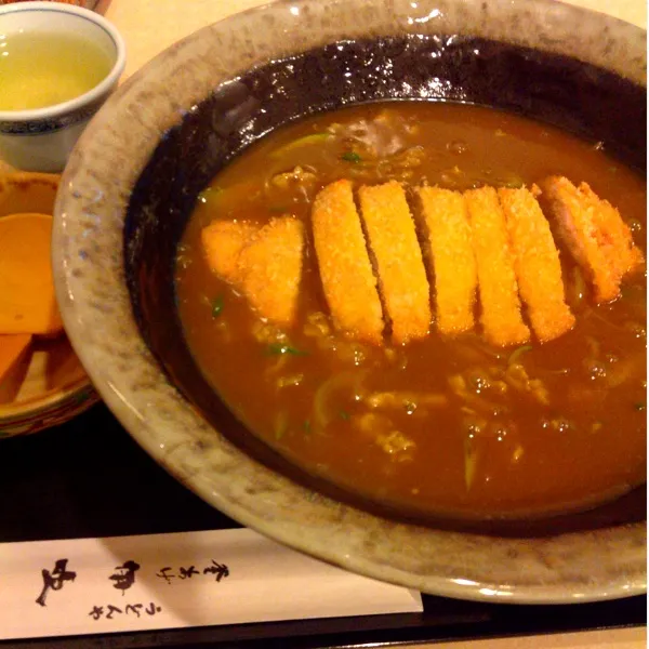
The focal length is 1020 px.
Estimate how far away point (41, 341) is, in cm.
44.8
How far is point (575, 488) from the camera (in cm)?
39.4
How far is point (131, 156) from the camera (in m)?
0.41
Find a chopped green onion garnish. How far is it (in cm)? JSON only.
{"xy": [283, 349], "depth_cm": 42.0}
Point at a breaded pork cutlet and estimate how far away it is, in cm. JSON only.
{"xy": [346, 264], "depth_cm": 42.9}
